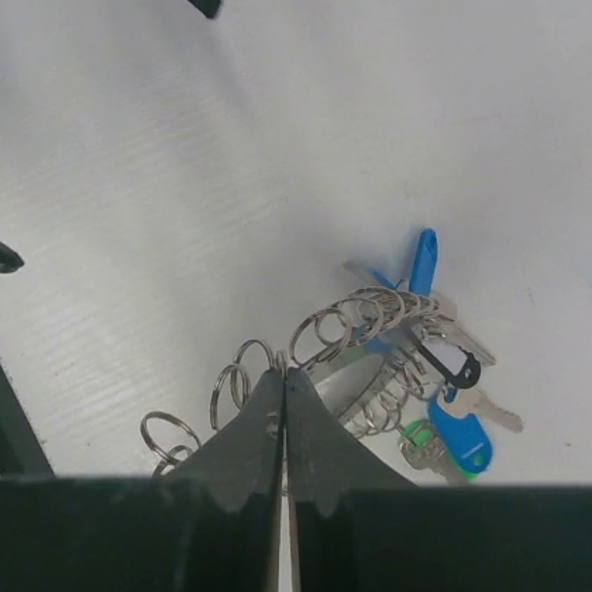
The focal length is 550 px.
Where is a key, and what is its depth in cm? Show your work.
Position in the image: (458, 402)
Edges: (439, 395), (514, 413)
Size in pixels = sqrt((514 - 439)**2 + (413 - 395)**2) = 77 px
Physical size ~ 4.3 cm
Distance = focal length * physical size / size in pixels = 550 * 4.3 / 77 = 30.7 cm
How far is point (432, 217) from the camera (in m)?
0.282
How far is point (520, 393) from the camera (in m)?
0.294
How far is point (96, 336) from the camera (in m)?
0.281
